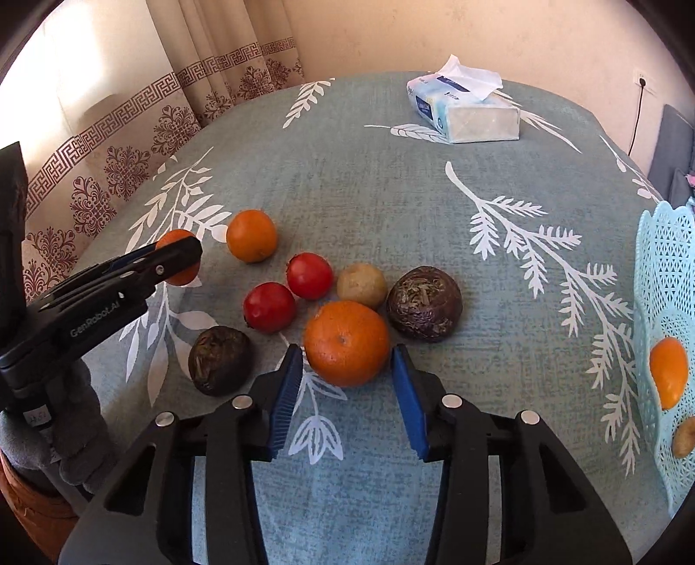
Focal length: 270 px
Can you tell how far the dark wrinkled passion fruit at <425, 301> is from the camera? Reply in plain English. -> It's roughly 119 mm from the lens.
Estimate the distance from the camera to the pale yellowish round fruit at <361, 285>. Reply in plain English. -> The depth is 131 mm.
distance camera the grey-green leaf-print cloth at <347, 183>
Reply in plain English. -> Close to 218 mm.
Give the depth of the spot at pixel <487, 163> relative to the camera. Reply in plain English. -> Estimated at 199 mm.
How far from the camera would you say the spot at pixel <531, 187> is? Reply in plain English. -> That's 174 mm.
